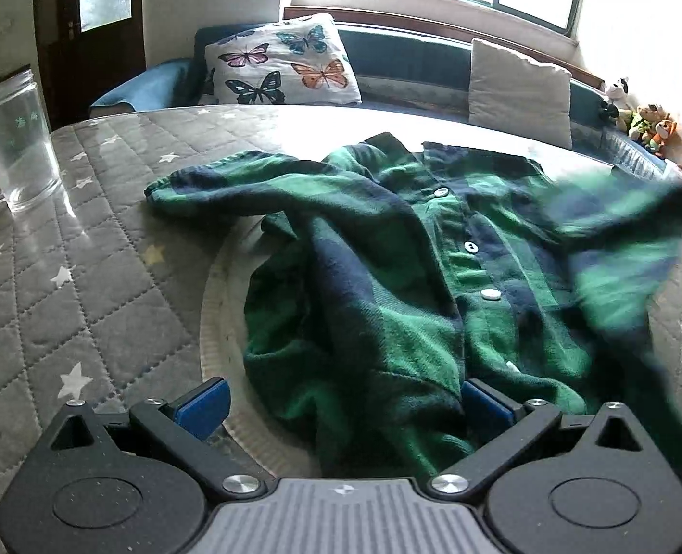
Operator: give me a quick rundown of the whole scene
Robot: A green and navy plaid button-up shirt lies bunched up over a pale round plate or mat, with the gripper's jaws in front of it. Behind it is a blue sofa with a butterfly-print pillow, a plain light cushion and some small plush toys. A clear glass container stands off to the left.
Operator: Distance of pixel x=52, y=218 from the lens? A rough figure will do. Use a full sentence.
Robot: Judging by eye, pixel x=52, y=218 is 254 mm from the camera.
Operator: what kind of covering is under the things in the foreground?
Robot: grey quilted cover with stars
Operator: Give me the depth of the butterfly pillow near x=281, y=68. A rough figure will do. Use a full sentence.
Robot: Judging by eye, the butterfly pillow near x=281, y=68 is 1272 mm from the camera.
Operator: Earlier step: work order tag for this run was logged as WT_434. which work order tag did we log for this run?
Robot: The logged work order tag was WT_434.
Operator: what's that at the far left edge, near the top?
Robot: a clear glass container
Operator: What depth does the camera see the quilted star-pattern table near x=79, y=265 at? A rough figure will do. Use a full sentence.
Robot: The distance from the camera to the quilted star-pattern table near x=79, y=265 is 214 mm.
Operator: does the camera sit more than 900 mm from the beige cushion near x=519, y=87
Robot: Yes
